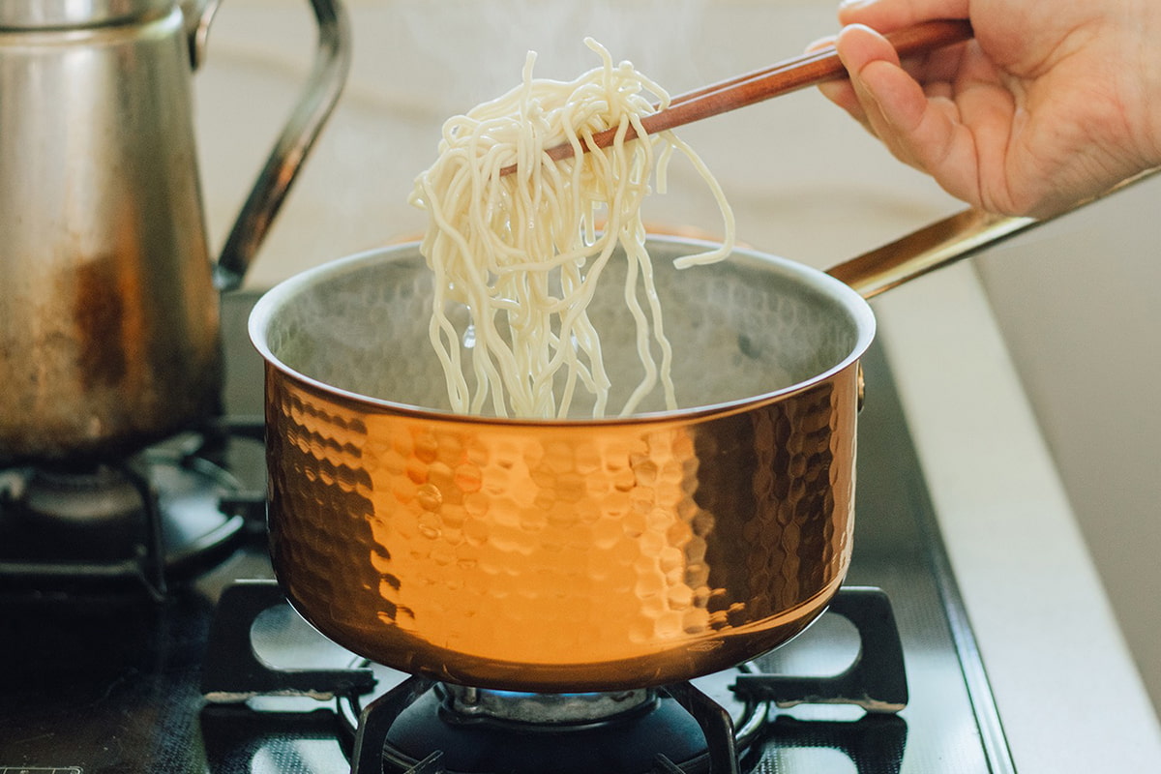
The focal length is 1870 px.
- How long is the stove burner at pixel (539,707) in reality, in centimeters? Number only.
= 6.1
- Tell me the distance between the camera and the stove burner at pixel (539,707). [centimeters] Number only.
= 54.6
